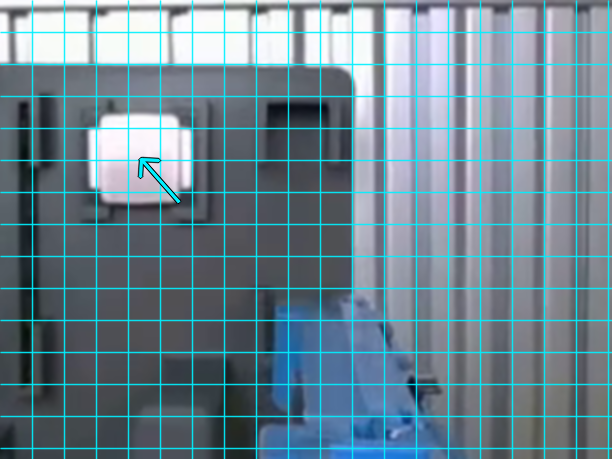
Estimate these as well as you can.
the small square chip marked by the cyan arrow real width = 5.1 cm
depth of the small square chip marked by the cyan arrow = 49.0 cm
